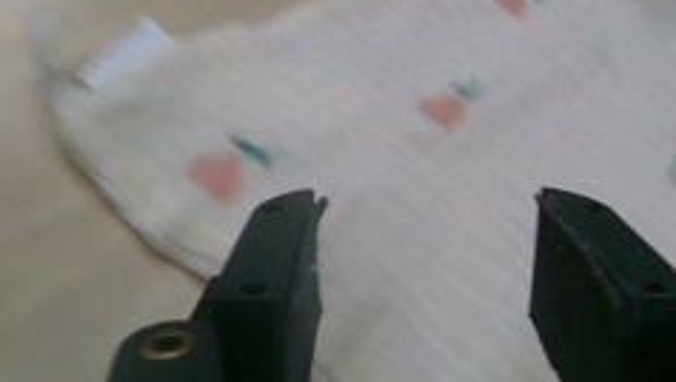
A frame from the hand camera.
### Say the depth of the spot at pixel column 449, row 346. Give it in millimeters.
It's about 156 millimeters away.

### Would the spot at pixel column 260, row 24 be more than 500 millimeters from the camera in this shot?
No

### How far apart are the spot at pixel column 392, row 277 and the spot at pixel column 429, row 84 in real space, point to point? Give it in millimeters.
Looks like 81 millimeters.

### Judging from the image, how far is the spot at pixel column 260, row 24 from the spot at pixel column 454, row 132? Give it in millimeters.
The distance is about 77 millimeters.

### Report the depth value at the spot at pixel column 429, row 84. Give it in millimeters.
Approximately 216 millimeters.

